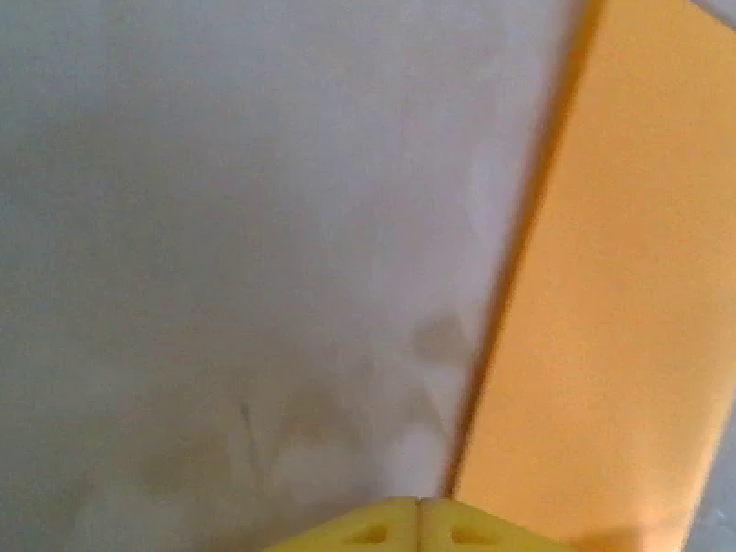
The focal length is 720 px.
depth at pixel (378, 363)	9.0cm
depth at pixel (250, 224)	7.3cm
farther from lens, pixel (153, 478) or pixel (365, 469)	pixel (365, 469)
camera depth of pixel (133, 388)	7.0cm
